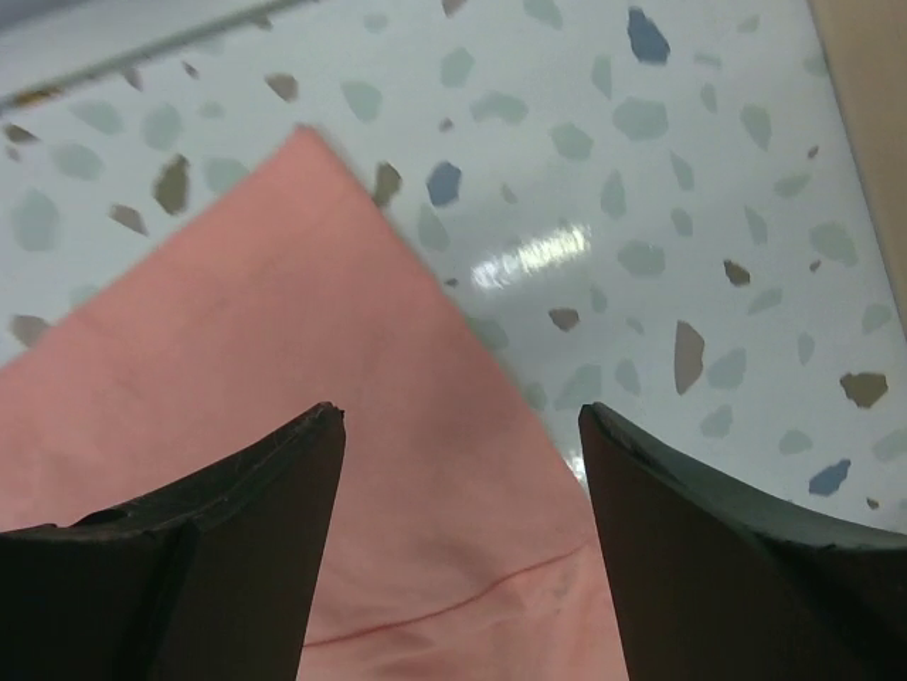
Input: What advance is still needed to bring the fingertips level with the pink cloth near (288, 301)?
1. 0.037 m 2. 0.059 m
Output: 2. 0.059 m
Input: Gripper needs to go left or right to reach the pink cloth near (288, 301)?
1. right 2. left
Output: 2. left
